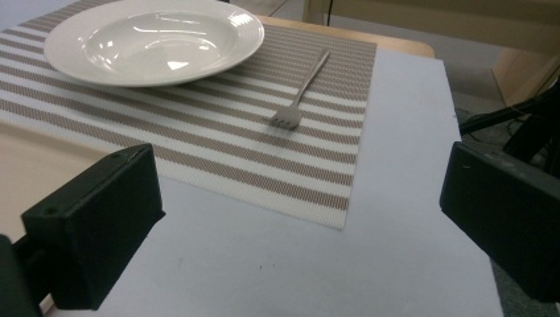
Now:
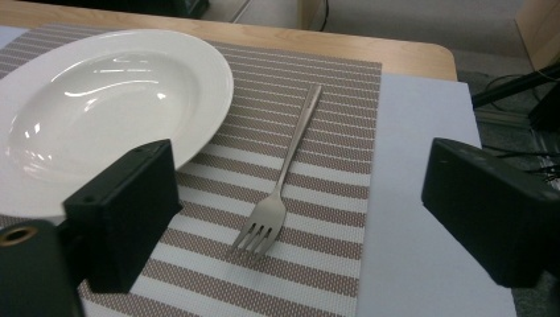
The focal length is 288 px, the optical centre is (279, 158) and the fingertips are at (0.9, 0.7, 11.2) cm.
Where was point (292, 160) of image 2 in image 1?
[305, 90]
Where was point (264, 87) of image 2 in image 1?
[283, 48]
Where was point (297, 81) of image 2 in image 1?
[310, 47]
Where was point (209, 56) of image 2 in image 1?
[245, 16]
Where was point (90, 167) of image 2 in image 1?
[143, 77]
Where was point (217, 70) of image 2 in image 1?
[251, 25]
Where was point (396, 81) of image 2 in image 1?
[388, 54]
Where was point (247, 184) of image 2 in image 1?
[270, 100]
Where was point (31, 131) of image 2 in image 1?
[104, 44]
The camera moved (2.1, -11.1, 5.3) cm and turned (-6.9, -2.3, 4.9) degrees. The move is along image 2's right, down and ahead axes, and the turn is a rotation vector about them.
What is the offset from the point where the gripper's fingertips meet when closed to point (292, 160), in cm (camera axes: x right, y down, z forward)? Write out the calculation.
Match in image 1: (305, 90)
Lens distortion: small
Corrected for the turn = (305, 90) rotated by (6.9, 2.3, -4.9) degrees = (310, 49)
Disparity in y = 49 - 160 = -111 px
Pixels from centre = 49 - 158 = -109 px
Depth = (focal length · move down - pixels from centre · move ahead) / disparity = (288 · (-11.1) - (-109) · 5.3) / (-111) = (-3196.8 - (-577.7)) / (-111) = -2619.1 / (-111) = 23.6 cm
Right of the camera = (x - centre x) · depth / focal length = (292 - 279) · 23.6 / 288 = 1.1 cm
Down from the camera = (y - centre y) · depth / focal length = (160 - 158) · 23.6 / 288 = 0.2 cm
From the fingertips = (right, down, depth) - fingertips = (1.1, 0.2, 23.6) - (0.9, 0.7, 11.2) = (0.2, -0.5, 12.4) cm
Would the fingertips close on that exact spot? no
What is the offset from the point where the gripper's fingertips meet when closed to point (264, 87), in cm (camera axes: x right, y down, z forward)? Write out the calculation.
Match in image 1: (283, 48)
Lens distortion: small
Corrected for the turn = (283, 48) rotated by (6.9, 2.3, -4.9) degrees = (284, 6)
Disparity in y = 6 - 87 = -81 px
Pixels from centre = 6 - 158 = -152 px
Depth = (focal length · move down - pixels from centre · move ahead) / disparity = (288 · (-11.1) - (-152) · 5.3) / (-81) = (-3196.8 - (-805.6)) / (-81) = -2391.2 / (-81) = 29.5 cm
Right of the camera = (x - centre x) · depth / focal length = (264 - 279) · 29.5 / 288 = -1.5 cm
Down from the camera = (y - centre y) · depth / focal length = (87 - 158) · 29.5 / 288 = -7.3 cm
From the fingertips = (right, down, depth) - fingertips = (-1.5, -7.3, 29.5) - (0.9, 0.7, 11.2) = (-2.4, -8.0, 18.3) cm
Would the fingertips close on that exact spot? no
